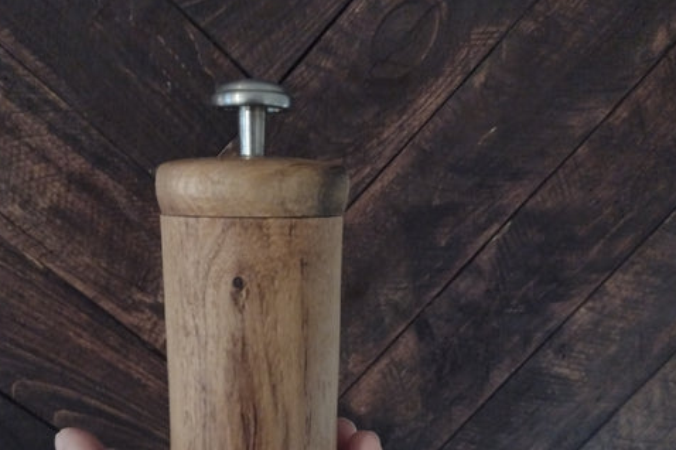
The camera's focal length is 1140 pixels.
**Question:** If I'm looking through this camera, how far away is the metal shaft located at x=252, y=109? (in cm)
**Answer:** 36.9 cm.

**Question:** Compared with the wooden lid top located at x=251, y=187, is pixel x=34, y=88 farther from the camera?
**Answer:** Yes.

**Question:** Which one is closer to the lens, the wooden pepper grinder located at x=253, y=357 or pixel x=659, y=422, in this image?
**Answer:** The wooden pepper grinder located at x=253, y=357.

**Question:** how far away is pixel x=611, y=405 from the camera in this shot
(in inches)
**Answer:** 21.2 in.

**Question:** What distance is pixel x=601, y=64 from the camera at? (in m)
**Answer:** 0.482 m.

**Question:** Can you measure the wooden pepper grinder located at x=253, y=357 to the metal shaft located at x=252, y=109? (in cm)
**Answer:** 8.0 cm.

